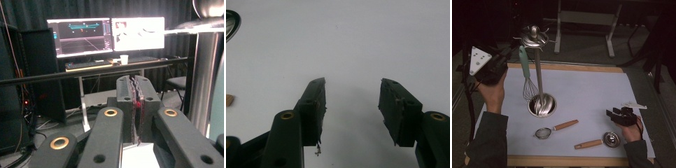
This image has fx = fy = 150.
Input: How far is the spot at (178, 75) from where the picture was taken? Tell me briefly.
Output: I'd estimate 233.3 cm.
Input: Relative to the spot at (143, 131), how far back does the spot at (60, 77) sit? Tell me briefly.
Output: 93.8 cm behind.
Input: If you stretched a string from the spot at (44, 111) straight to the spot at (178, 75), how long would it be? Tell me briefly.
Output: 196.6 cm or so.
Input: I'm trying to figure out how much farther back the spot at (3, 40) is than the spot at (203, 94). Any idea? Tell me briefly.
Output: 97.4 cm.
